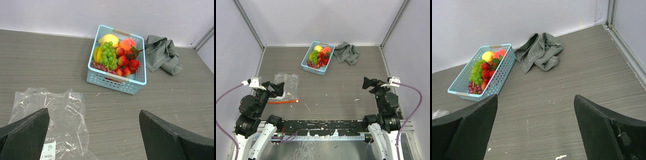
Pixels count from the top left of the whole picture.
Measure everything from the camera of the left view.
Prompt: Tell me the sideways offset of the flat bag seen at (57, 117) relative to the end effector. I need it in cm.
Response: I'd say 11.4 centimeters to the left.

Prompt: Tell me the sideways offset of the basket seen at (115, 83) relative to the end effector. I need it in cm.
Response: I'd say 7.0 centimeters to the right.

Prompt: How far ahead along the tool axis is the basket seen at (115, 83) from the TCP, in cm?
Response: Approx. 29.3 centimeters.

